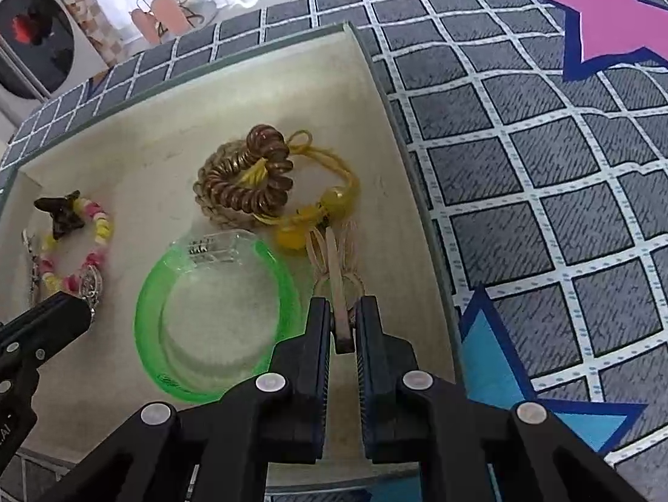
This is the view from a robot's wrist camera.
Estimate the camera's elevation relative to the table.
5.5 inches
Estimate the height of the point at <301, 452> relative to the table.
2.5 inches
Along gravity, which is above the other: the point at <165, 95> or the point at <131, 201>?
The point at <165, 95>
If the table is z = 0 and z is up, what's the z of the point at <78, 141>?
1.0 inches
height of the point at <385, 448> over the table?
2.4 inches
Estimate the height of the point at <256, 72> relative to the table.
0.8 inches
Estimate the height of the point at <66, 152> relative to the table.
0.9 inches
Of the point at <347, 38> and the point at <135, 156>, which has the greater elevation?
The point at <347, 38>
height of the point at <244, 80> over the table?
0.7 inches
